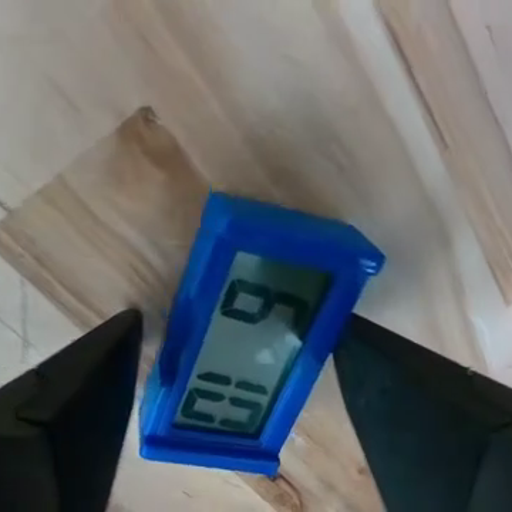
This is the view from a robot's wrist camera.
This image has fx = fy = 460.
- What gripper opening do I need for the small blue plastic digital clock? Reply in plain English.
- Side to side, the width of the small blue plastic digital clock is about 3.2 cm.
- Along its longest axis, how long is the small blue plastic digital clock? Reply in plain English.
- Tip to tip, the small blue plastic digital clock measures about 5.5 cm.
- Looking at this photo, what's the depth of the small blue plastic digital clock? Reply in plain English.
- The small blue plastic digital clock is at a depth of 8.7 cm.
